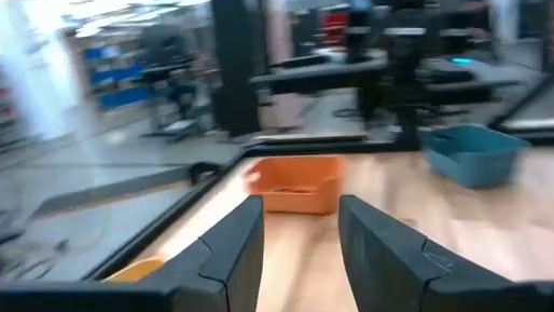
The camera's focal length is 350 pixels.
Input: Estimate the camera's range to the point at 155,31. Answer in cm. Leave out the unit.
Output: 460.3
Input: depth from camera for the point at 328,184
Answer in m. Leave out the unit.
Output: 0.499
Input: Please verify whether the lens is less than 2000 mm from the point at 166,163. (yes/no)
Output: No
